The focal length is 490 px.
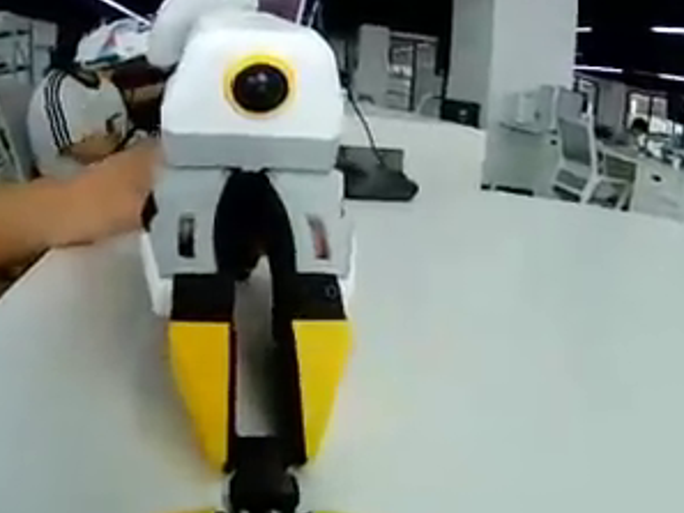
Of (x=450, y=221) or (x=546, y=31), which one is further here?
(x=546, y=31)

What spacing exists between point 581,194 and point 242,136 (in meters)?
3.455

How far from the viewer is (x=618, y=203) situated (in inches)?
119.98

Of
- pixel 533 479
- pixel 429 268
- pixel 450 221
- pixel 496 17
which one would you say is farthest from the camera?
pixel 496 17

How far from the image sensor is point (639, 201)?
2713mm

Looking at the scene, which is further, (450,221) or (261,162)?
(450,221)

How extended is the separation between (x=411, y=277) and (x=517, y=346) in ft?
0.324

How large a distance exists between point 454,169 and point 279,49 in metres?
2.074

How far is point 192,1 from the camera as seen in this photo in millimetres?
189

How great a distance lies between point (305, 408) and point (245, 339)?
0.264ft

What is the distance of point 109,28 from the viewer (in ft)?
2.377

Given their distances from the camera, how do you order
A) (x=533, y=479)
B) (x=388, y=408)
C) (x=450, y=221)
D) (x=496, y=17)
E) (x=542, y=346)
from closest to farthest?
1. (x=533, y=479)
2. (x=388, y=408)
3. (x=542, y=346)
4. (x=450, y=221)
5. (x=496, y=17)

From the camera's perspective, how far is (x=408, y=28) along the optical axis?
5.374 m

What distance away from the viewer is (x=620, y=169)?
3020mm

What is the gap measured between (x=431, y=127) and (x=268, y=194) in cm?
201.7

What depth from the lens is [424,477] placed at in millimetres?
155

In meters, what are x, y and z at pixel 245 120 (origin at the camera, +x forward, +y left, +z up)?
(0.189, 0.038, 0.056)

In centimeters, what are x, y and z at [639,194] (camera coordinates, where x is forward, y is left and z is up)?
(271.9, -193.9, 44.3)

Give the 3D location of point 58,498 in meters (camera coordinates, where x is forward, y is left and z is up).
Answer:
(0.120, 0.088, -0.076)

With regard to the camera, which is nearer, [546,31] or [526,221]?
[526,221]

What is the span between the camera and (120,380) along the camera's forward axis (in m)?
0.185

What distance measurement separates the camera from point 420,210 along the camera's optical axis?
0.516 metres

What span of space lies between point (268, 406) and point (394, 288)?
14.5 cm
